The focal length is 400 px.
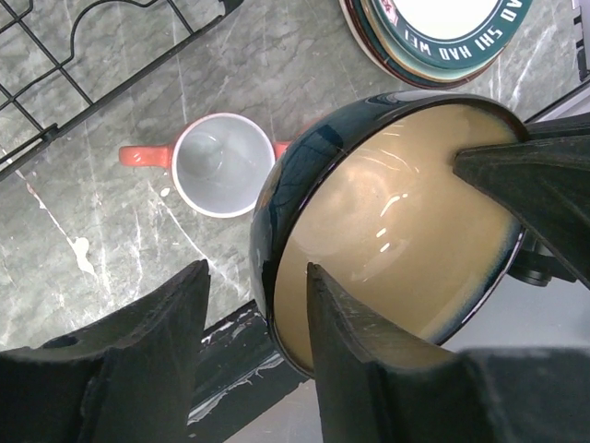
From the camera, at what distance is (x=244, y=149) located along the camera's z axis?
0.983 feet

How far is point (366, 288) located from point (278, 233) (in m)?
0.092

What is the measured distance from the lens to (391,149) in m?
0.178

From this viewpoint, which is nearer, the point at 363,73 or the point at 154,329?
the point at 154,329

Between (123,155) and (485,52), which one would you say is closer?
(123,155)

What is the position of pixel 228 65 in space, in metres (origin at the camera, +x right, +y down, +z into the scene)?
(-0.056, -0.130, 0.328)

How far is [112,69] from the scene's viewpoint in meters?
0.292

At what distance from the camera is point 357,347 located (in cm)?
7.2

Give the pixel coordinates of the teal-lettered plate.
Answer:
(445, 14)

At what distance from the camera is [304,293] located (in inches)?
6.90

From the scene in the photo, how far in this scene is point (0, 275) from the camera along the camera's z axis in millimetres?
290

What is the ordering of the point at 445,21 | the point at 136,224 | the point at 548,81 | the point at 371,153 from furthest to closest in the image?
the point at 548,81, the point at 445,21, the point at 136,224, the point at 371,153

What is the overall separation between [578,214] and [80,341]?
0.155 meters

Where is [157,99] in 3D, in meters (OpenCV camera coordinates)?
(-0.110, -0.097, 0.311)

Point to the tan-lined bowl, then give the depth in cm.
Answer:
(390, 231), 20.3 cm

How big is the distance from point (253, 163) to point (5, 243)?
19.7 centimetres

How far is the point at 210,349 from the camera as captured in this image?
382 mm

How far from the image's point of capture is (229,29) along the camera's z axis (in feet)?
1.057

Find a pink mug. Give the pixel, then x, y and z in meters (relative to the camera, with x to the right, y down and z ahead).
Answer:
(219,164), at (-0.063, -0.047, 0.330)

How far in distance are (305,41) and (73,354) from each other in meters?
0.346
